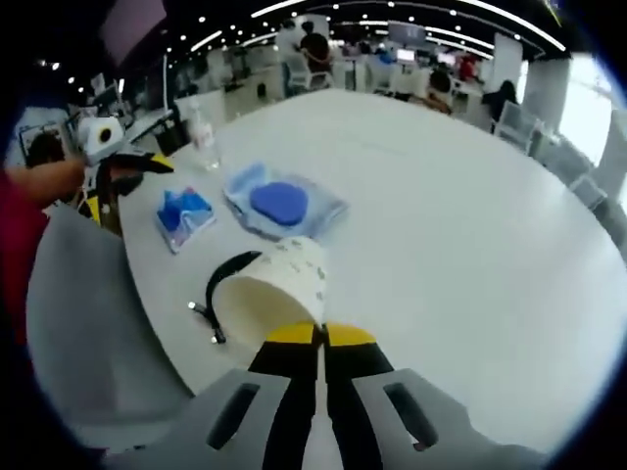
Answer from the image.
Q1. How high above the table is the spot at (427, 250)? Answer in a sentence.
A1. Its height is 0 mm.

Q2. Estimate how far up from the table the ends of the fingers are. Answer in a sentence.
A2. I'd estimate 95 mm.

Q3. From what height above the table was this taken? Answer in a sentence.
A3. It's 228 mm up.

